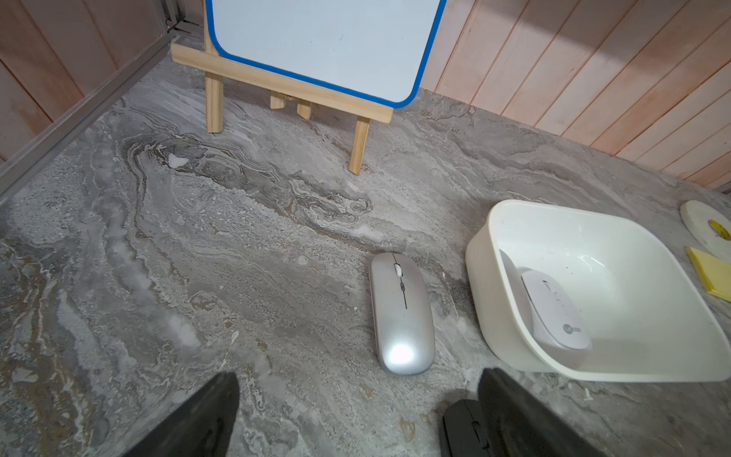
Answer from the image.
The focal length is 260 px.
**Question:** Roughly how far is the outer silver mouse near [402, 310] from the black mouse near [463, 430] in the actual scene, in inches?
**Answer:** roughly 3.8 in

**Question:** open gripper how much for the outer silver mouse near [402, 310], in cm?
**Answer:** roughly 5.4 cm

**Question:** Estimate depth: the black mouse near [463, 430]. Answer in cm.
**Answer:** roughly 20.0 cm

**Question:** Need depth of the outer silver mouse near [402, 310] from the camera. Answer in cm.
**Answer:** roughly 23.1 cm

